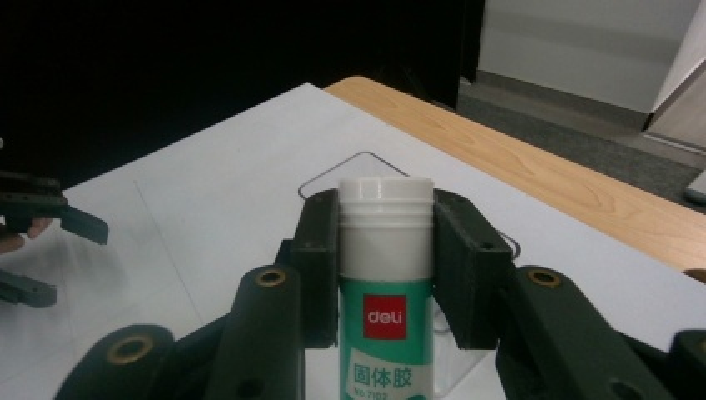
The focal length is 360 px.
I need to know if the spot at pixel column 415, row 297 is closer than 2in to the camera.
no
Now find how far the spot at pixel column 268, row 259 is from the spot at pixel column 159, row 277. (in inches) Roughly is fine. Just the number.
4
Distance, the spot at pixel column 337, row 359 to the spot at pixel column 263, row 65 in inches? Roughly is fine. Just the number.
38
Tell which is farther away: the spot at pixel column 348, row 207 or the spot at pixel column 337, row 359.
spot at pixel column 337, row 359
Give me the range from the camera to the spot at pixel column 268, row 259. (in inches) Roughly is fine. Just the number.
13
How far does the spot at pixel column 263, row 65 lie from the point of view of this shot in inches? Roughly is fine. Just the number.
41
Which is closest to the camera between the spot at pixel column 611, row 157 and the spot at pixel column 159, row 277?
spot at pixel column 159, row 277
